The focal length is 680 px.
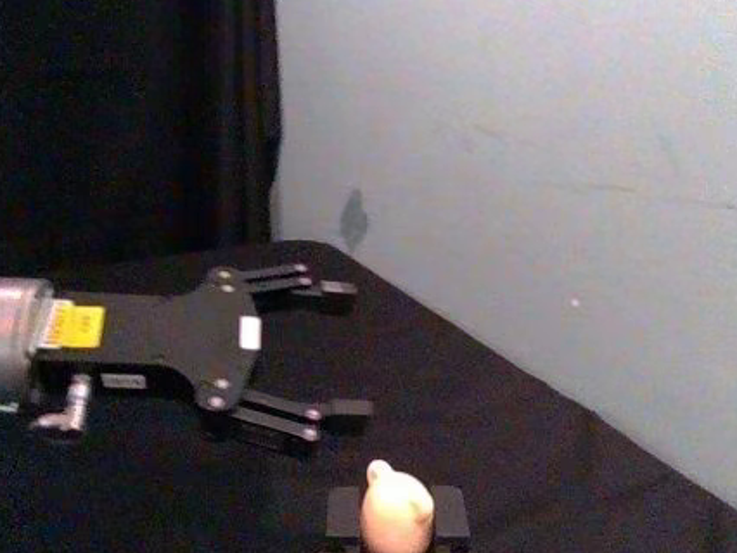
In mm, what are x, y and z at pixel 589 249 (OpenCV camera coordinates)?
(161, -20, 500)

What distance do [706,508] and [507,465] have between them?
12.2cm

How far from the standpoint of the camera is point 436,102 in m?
0.626

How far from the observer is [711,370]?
42.9cm

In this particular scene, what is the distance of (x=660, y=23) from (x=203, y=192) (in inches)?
26.29

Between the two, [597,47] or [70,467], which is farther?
[597,47]

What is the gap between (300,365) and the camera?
566 mm

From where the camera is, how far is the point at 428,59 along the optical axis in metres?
0.628

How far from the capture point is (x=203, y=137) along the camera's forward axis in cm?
92.0

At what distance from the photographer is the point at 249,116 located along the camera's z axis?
0.903 m

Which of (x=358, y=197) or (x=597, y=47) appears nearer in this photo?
(x=597, y=47)

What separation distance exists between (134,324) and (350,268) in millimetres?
470

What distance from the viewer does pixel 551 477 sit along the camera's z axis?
44.0 centimetres

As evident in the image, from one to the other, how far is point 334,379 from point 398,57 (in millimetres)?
322

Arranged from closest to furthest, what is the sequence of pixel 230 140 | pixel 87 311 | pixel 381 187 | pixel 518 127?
pixel 87 311, pixel 518 127, pixel 381 187, pixel 230 140

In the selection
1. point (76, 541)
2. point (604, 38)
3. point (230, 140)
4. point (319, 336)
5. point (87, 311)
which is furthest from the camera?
point (230, 140)

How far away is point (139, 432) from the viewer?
1.512 ft

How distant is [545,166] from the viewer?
1.720 ft

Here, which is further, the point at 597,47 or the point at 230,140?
the point at 230,140

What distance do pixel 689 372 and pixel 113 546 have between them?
367 mm

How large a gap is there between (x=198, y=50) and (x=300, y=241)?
0.933ft

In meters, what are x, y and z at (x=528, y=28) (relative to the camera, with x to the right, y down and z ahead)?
(0.120, -0.186, 0.515)

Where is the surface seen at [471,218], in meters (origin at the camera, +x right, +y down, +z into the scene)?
(0.092, -0.052, 0.611)
